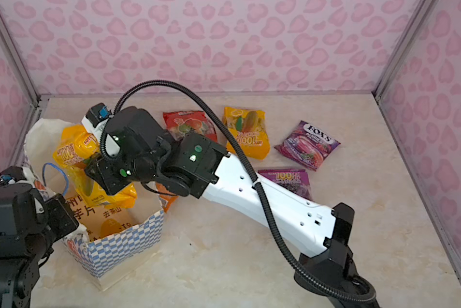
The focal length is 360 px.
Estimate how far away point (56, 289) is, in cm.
83.7
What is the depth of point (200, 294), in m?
0.831
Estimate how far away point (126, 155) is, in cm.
54.6
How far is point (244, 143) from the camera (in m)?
1.015
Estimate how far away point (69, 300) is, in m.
0.817
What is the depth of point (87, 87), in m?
1.235
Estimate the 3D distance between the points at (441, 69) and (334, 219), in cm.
74.8
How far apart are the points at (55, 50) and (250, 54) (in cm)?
60.8
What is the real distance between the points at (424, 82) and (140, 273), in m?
0.956
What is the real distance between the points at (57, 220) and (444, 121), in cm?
100.5
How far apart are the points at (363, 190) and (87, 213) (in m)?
0.743
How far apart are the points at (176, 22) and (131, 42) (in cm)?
15.2
